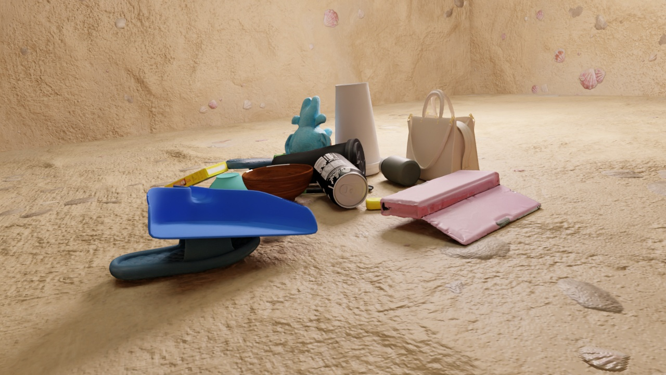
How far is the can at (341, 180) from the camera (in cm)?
96.0
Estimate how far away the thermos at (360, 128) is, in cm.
119.6
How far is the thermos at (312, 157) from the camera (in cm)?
111.3
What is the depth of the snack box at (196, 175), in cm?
115.7
